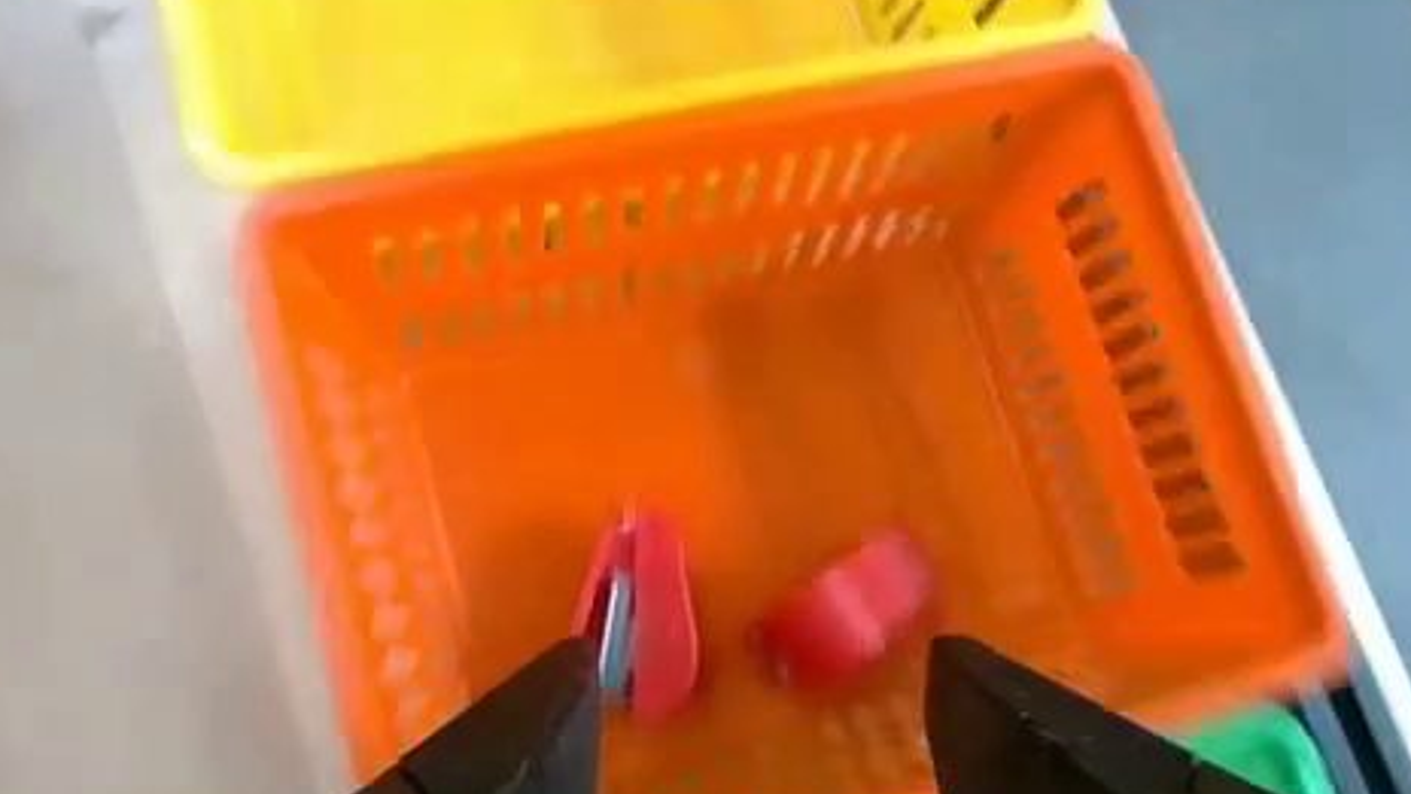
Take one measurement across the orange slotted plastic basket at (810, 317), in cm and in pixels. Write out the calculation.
Actual span: about 15.1 cm
Opposite edges: (317, 588), (1248, 375)
Span in pixels = sqrt((1248 - 317)^2 + (588 - 375)^2) = 955 px
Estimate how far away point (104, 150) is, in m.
0.198
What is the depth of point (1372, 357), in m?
1.161
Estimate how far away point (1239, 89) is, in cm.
121.1
